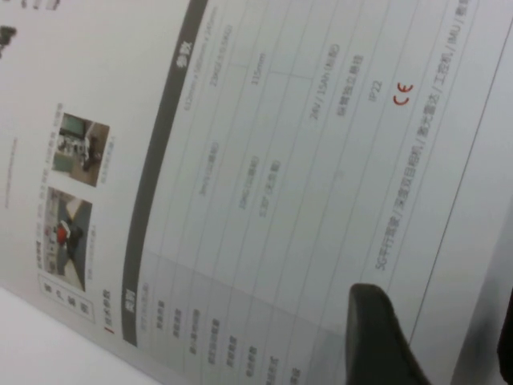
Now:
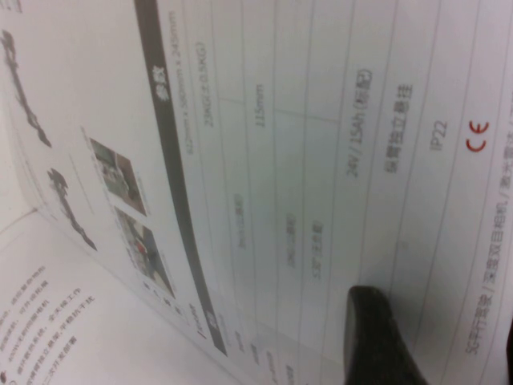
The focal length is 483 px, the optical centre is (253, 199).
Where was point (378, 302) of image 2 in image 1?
on the gripper
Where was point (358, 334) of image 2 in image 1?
on the gripper
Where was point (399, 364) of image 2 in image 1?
on the gripper
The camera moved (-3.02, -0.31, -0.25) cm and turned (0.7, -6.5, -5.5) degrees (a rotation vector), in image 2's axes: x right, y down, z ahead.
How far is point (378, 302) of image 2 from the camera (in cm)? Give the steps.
In image 1: it moves with the camera, so can't triangulate
Depth ≈ 9.9 cm
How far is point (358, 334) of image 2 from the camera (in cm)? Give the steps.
In image 1: it moves with the camera, so can't triangulate
Depth ≈ 8.6 cm
